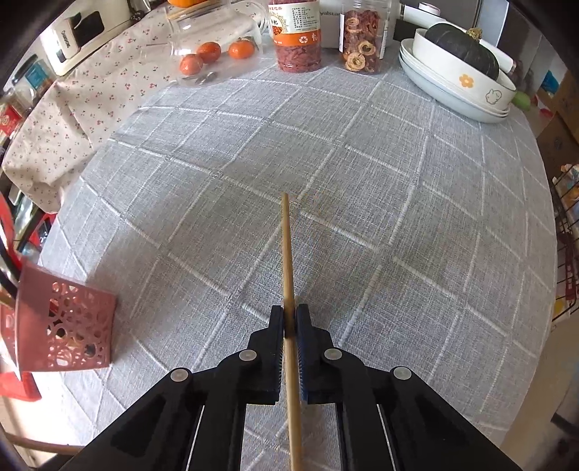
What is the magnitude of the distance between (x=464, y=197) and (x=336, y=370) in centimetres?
17.3

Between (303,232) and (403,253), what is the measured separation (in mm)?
68

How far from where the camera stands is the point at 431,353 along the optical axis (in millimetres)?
114

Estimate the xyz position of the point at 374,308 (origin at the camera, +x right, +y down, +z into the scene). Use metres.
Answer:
(0.051, 0.032, 0.127)

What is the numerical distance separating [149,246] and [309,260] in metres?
0.126

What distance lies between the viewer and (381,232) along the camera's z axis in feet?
0.461

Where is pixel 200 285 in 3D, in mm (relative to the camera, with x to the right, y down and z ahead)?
(-61, 20, 140)

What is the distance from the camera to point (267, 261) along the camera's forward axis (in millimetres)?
141

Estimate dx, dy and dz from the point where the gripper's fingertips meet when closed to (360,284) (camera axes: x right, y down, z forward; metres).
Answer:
(0.042, -0.019, 0.003)

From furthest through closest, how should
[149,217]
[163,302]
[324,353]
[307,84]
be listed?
[307,84] > [149,217] > [163,302] > [324,353]

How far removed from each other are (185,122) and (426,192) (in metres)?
0.248

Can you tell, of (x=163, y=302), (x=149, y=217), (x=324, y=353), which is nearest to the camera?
(x=324, y=353)

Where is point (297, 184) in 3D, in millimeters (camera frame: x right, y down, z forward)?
(5, -51, 156)

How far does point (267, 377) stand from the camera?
0.071 m

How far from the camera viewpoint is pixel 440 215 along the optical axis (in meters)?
0.140

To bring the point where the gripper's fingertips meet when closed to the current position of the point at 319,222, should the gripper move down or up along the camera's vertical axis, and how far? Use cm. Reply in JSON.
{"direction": "up", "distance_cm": 5.8}

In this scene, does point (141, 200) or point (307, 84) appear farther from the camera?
point (307, 84)

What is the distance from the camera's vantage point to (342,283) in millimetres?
133

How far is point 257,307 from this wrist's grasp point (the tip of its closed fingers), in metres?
0.022

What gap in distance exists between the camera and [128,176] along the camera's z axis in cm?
18.0

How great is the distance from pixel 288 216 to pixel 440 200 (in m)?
0.121

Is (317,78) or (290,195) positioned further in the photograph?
(317,78)

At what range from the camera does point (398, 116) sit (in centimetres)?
17.2

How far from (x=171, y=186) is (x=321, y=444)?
0.748 feet

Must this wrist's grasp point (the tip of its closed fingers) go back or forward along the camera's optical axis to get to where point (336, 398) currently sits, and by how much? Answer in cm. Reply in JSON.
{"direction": "back", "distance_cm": 6.4}

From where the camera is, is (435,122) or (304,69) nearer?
(435,122)

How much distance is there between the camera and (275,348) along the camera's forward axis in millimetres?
85
